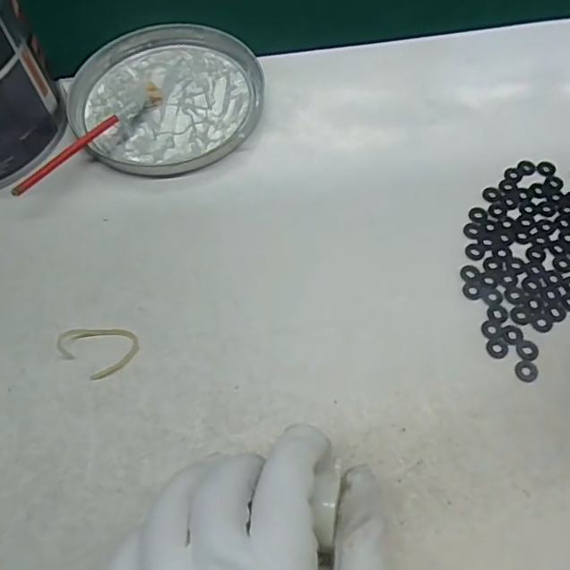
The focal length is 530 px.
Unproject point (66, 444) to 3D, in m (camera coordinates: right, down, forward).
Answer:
(-0.105, 0.077, 0.252)

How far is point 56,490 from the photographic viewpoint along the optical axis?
0.799 feet

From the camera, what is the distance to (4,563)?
23.1cm

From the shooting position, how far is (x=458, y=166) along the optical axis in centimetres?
32.4

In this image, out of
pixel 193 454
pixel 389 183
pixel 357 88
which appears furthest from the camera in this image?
pixel 357 88

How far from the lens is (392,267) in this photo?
0.960 ft

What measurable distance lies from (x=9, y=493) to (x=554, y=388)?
26.2 cm

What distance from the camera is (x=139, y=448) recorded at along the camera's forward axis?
0.251 m

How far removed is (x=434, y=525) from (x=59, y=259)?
0.796 feet

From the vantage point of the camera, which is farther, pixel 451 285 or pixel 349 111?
pixel 349 111

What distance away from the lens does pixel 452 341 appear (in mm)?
270

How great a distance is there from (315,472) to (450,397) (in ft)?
0.282

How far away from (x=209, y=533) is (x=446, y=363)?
0.141 meters

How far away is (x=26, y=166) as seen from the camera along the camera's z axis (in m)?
0.337

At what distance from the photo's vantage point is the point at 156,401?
262 millimetres

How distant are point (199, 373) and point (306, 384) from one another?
55mm

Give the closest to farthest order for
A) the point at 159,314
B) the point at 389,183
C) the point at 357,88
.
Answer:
the point at 159,314 < the point at 389,183 < the point at 357,88

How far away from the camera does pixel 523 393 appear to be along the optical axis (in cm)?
25.4

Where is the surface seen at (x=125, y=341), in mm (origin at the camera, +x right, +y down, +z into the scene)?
(-85, 30, 278)

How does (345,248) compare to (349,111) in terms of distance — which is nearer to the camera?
(345,248)

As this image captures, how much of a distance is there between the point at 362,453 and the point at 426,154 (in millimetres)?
187

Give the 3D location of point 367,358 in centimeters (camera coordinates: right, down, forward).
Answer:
(4.2, 3.7, 26.7)

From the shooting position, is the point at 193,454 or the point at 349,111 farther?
the point at 349,111
